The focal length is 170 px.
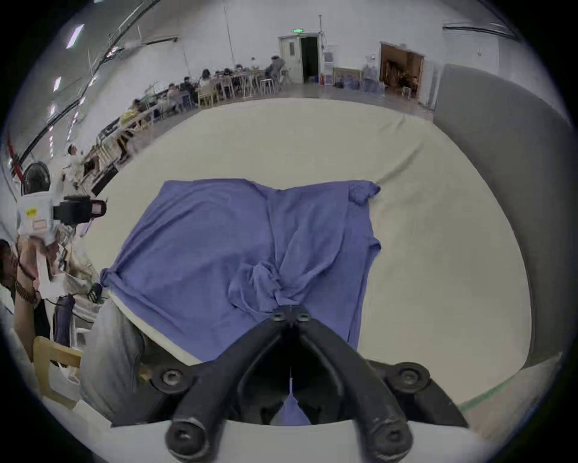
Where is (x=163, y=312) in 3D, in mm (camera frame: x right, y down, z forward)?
(-225, 145, 230)

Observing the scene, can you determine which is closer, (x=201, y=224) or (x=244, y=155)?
(x=201, y=224)

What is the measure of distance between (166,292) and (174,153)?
679mm

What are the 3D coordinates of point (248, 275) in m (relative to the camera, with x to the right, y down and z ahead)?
(-0.066, 0.070, 0.265)

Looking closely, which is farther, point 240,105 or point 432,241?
point 240,105

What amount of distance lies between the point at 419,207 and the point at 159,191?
2.435 feet

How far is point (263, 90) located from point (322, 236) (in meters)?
5.399

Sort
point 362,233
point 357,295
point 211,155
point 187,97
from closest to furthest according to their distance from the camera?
point 357,295
point 362,233
point 211,155
point 187,97

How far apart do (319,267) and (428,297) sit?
19.7cm

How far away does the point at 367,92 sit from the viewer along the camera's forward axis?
4011 millimetres

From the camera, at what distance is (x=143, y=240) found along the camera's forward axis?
1.036 ft

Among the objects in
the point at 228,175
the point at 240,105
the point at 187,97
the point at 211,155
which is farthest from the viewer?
the point at 187,97

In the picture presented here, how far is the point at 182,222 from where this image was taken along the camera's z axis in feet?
1.121

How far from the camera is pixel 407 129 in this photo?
622 millimetres

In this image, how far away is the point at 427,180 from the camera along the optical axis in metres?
0.378

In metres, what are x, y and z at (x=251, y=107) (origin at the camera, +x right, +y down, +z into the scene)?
(-0.257, -0.841, 0.947)

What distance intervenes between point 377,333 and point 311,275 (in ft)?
0.438

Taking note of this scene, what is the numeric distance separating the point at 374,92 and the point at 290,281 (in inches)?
257.11

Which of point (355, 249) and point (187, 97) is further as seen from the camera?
point (187, 97)

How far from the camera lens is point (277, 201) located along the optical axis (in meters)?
0.348

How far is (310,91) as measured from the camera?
384.3 cm

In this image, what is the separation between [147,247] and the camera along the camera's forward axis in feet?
1.041

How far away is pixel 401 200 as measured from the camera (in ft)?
1.107
